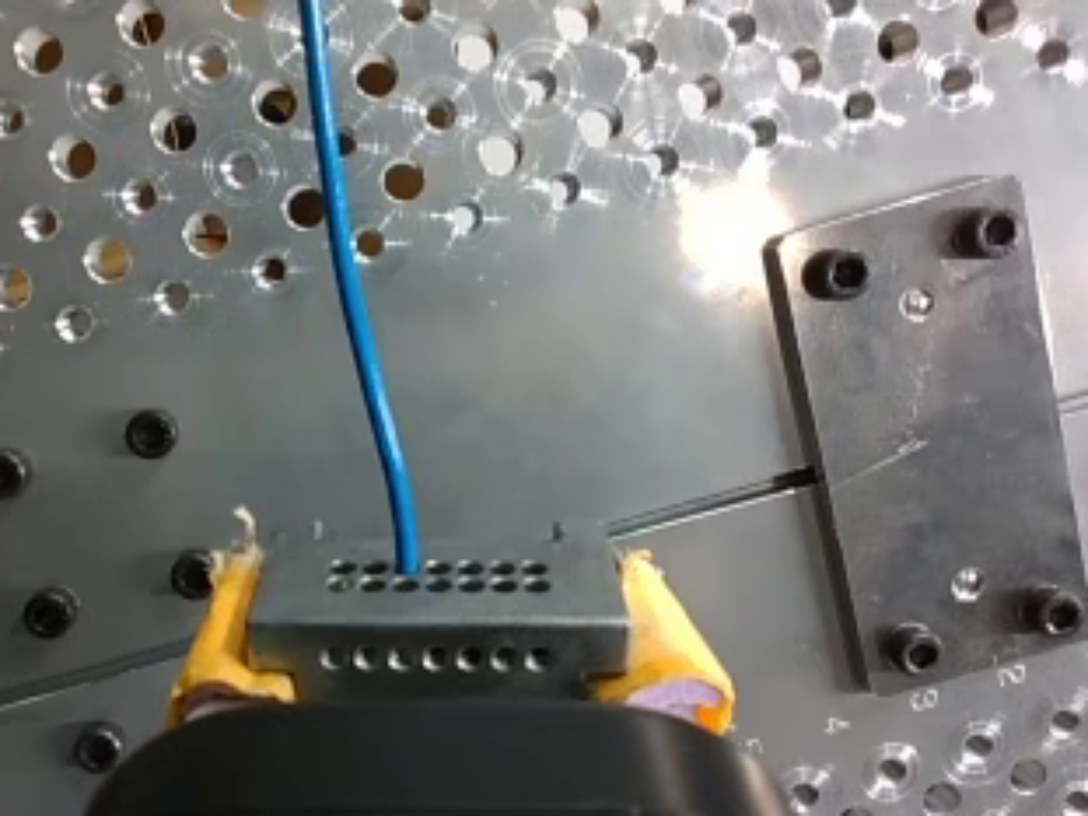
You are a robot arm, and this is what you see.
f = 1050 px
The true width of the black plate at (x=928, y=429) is 5.1 cm.
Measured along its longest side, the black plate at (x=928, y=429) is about 10.0 cm.
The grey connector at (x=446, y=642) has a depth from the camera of 11.4 cm.
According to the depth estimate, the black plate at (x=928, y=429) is 21.6 cm from the camera.
